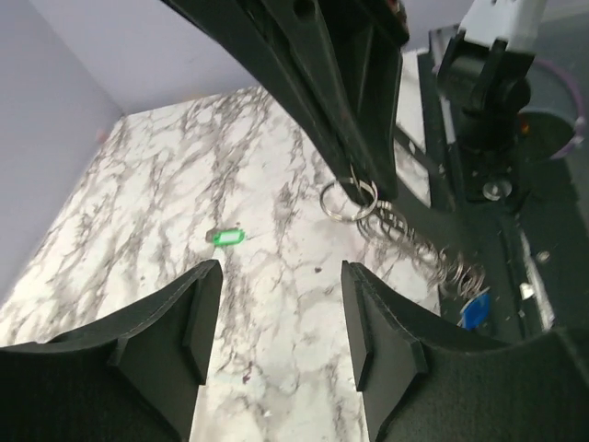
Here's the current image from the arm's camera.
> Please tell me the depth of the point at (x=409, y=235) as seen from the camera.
17.5 centimeters
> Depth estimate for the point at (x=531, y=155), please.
45.4 centimeters
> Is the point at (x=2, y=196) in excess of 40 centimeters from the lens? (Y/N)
Y
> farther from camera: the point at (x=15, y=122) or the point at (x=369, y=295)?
the point at (x=15, y=122)
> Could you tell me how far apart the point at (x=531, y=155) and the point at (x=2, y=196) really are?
85.2 centimeters
